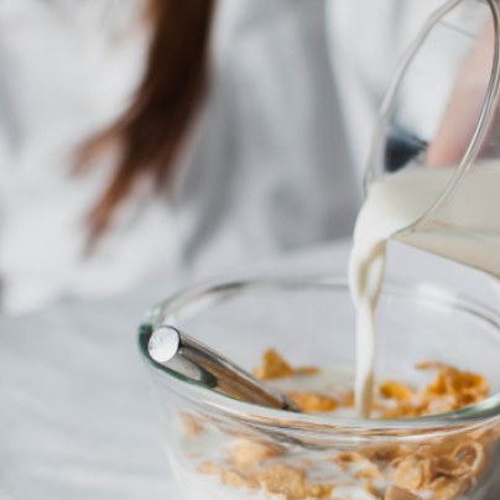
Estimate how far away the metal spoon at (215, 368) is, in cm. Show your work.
Edges: (155, 328), (293, 411)
True size parallel to the image plane ≈ 7.1 cm
Size in pixels = √((293 - 155)² + (411 - 328)²) = 161 px
Focal length ≈ 1030 px
Depth = focal length · true size / size in pixels = 1030 · 7.1 / 161 = 45.4 cm
